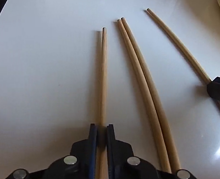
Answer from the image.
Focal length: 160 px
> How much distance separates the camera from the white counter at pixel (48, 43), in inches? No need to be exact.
Roughly 7 inches.
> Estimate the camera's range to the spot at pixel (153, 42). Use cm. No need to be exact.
Roughly 18 centimetres.
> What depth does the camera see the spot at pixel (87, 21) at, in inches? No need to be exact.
Roughly 7 inches.
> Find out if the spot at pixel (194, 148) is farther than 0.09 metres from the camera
Yes.
